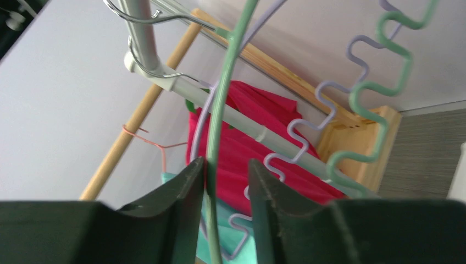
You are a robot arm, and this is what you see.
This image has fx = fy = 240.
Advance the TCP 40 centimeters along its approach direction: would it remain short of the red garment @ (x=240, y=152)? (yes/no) no
